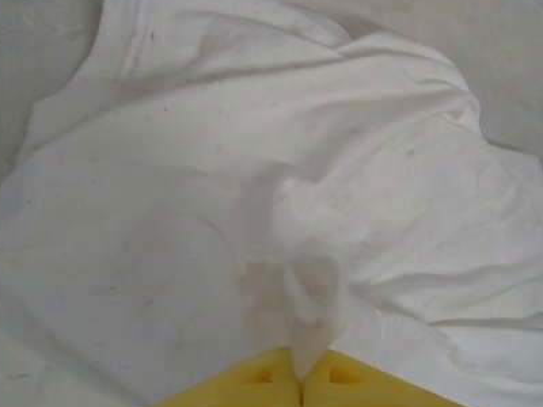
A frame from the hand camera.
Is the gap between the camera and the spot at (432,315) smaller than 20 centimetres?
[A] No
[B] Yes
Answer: A
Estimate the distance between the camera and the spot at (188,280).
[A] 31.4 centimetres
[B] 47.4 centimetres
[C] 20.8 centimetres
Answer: A
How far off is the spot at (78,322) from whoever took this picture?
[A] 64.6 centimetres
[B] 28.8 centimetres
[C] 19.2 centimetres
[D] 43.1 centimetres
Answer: B
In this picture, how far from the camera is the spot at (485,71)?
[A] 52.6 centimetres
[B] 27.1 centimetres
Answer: A
